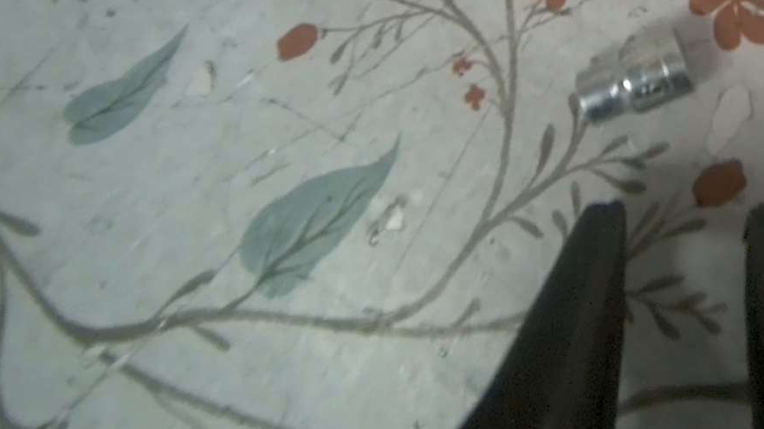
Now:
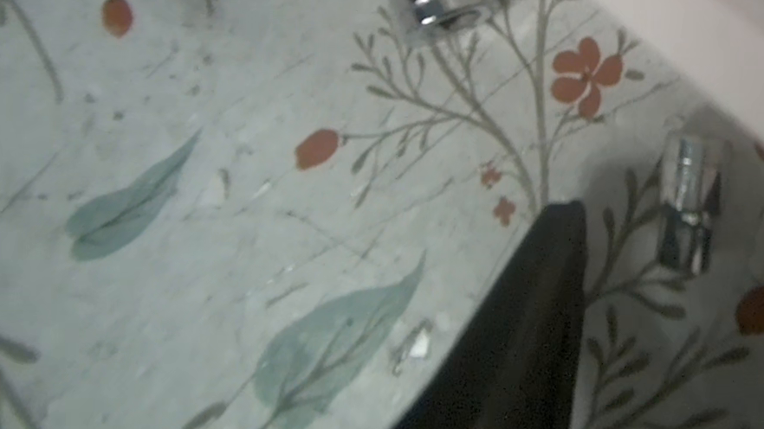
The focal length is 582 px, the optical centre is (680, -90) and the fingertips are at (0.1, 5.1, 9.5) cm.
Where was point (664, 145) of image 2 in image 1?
[626, 36]
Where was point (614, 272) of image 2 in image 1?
[578, 151]
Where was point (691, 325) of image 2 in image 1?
[651, 199]
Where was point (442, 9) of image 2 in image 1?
out of view
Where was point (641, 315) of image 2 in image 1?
[603, 190]
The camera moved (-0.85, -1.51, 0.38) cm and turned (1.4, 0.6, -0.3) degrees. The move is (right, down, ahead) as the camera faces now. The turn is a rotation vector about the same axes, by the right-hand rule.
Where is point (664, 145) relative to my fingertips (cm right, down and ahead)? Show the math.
Same point in image 1: (626, 36)
Lens distortion: small
Corrected for the turn = (626, 36) rotated by (-1.4, -0.6, 0.3) degrees = (619, 51)
Disparity in y = 51 − 145 = -94 px
Pixels from centre = 51 − (-90) = 141 px
Depth = (focal length × move down − pixels from centre × move ahead) ÷ disparity = (582 × (-1.51) − 141 × 0.38) ÷ (-94) = (-878.82 − 53.58) ÷ (-94) = -932.4 ÷ (-94) = 9.9 cm
Right of the camera ≈ -0.3 cm
Down from the camera ≈ 3.8 cm
Offset = (right, down, depth) − fingertips = (-0.3, 3.8, 9.9) − (0.1, 5.1, 9.5) = (-0.4, -1.3, 0.4) cm
Would the fingertips close on that exact spot? maybe
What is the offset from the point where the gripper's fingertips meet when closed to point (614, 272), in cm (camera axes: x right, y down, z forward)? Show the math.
Same point in image 1: (578, 151)
Lens distortion: small
Corrected for the turn = (578, 151) rotated by (-1.4, -0.6, 0.3) degrees = (569, 168)
Disparity in y = 168 − 272 = -104 px
Pixels from centre = 168 − (-90) = 258 px
Depth = (focal length × move down − pixels from centre × move ahead) ÷ disparity = (582 × (-1.51) − 258 × 0.38) ÷ (-104) = (-878.82 − 98.04) ÷ (-104) = -976.86 ÷ (-104) = 9.4 cm
Right of the camera ≈ -1.1 cm
Down from the camera ≈ 5.5 cm
Offset = (right, down, depth) − fingertips = (-1.1, 5.5, 9.4) − (0.1, 5.1, 9.5) = (-1.2, 0.4, -0.1) cm
Would the fingertips close on that exact spot? yes
